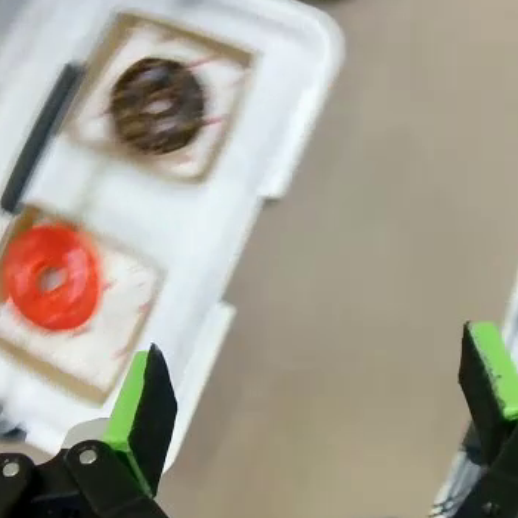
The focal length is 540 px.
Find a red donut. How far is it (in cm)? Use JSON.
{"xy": [50, 275], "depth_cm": 42.9}
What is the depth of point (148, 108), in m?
0.458
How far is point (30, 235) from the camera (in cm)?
42.9
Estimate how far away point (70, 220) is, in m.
0.436
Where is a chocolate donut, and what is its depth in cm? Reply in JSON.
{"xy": [158, 105], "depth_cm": 45.9}
